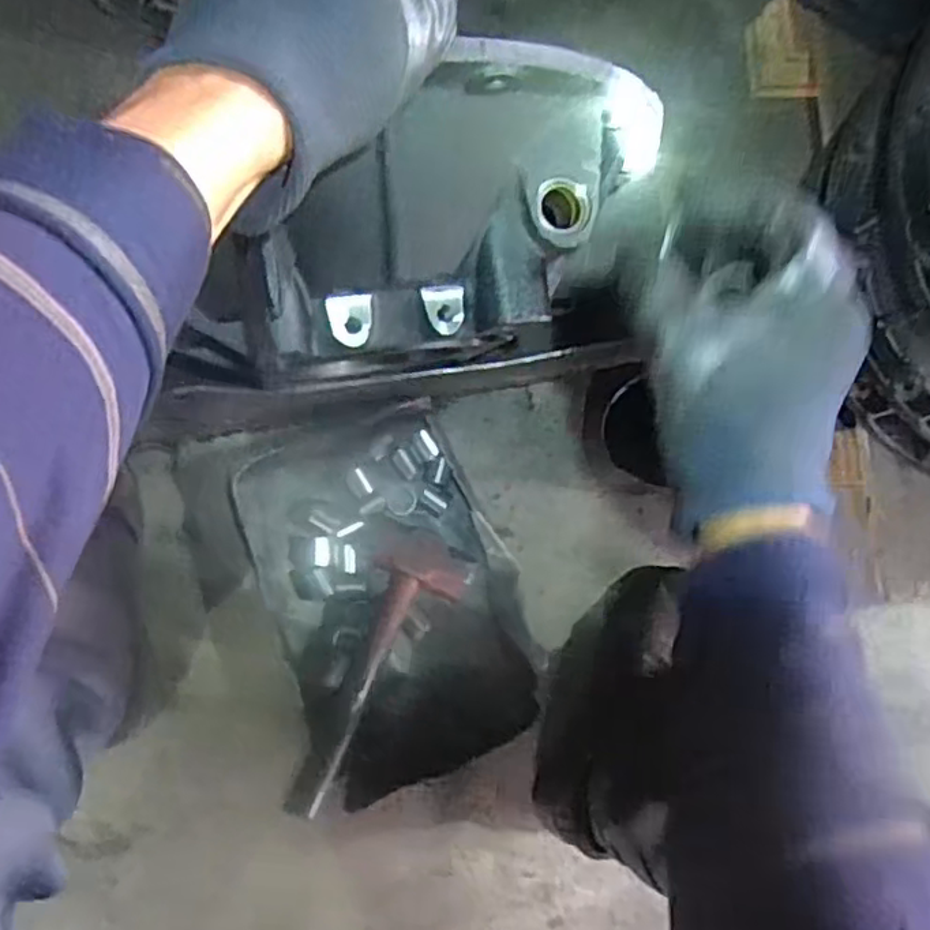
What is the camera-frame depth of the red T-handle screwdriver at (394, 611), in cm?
69.0
